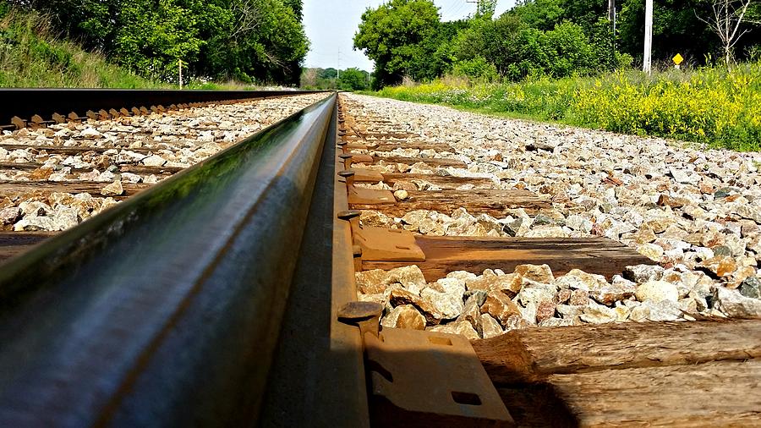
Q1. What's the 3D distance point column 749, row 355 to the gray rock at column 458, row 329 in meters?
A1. 0.379 metres

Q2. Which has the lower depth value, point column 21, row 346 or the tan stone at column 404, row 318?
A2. point column 21, row 346

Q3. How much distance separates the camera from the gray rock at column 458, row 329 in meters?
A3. 1.009 metres

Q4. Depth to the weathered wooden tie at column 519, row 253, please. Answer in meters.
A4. 1.079 metres

